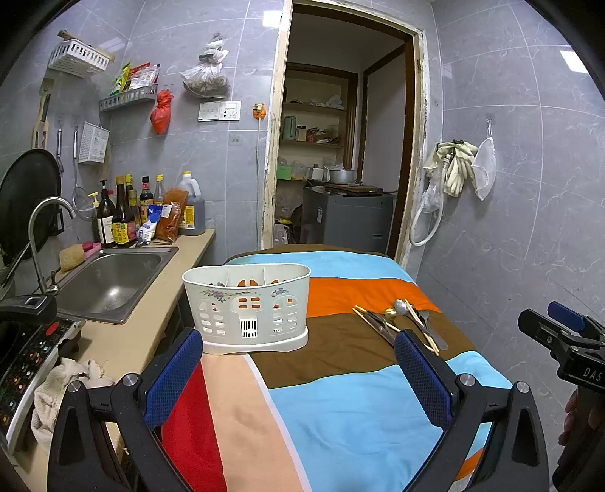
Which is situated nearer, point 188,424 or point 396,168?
point 188,424

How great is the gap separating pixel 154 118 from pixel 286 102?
1583 millimetres

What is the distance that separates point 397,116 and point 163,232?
5.281 feet

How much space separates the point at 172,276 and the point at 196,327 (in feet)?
0.930

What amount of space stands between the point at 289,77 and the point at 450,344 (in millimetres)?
2466

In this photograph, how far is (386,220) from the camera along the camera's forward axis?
149.5cm

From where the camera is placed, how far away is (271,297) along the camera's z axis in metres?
0.313

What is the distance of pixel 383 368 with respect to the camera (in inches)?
12.46

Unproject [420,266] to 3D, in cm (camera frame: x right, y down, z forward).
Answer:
(68.0, 1.2, 118.6)

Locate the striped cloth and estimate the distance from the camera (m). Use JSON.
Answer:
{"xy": [340, 408], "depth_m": 0.251}

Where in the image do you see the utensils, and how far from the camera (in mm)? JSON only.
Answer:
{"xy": [401, 307], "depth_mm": 475}

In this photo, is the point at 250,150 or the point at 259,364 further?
the point at 250,150

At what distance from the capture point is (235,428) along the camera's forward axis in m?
0.218

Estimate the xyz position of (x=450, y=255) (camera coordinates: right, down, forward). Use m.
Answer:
(0.722, -0.041, 0.941)

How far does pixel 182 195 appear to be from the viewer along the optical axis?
0.769 metres

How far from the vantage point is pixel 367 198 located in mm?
1402

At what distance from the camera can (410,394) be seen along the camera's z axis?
263 mm

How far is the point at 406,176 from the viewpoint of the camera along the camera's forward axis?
1.065 m

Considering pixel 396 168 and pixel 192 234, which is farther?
pixel 396 168
